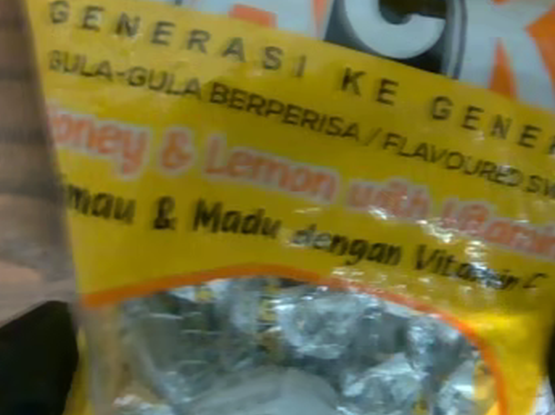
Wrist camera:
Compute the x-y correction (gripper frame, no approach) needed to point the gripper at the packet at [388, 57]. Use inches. right: 0.5in / up: 2.0in
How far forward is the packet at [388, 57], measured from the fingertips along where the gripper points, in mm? 5mm
